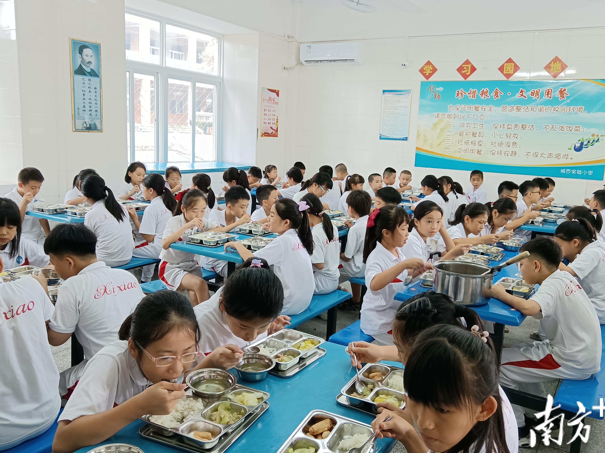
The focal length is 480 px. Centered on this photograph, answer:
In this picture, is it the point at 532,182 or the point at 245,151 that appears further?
the point at 245,151

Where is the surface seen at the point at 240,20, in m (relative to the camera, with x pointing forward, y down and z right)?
(7.88, -3.39, -1.01)

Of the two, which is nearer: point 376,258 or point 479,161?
point 376,258

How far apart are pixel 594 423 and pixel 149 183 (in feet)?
14.7

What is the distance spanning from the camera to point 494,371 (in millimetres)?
1165

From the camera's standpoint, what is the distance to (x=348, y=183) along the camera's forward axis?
678cm

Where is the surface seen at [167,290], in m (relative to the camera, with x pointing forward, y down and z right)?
(1.61, 0.22, -0.46)

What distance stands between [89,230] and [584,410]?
8.42 ft

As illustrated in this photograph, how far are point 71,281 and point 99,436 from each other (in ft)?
3.22

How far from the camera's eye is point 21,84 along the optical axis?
535 cm

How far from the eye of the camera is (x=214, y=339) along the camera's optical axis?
206cm

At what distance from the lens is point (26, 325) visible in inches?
70.0

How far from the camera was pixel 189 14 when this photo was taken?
287 inches

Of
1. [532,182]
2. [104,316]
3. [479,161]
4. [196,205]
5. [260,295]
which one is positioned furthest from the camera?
[479,161]

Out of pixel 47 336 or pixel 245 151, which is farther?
pixel 245 151

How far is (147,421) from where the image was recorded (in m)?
1.43

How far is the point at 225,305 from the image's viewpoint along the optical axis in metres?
1.91

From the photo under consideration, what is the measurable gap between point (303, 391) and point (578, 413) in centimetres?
151

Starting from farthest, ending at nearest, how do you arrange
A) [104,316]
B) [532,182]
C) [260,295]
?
1. [532,182]
2. [104,316]
3. [260,295]

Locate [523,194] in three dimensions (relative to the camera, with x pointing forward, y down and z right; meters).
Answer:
(6.24, -0.42, 2.91)

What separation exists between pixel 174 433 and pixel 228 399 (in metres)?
0.25

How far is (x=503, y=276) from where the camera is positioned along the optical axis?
3.34 meters

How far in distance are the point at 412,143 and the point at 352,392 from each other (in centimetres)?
690
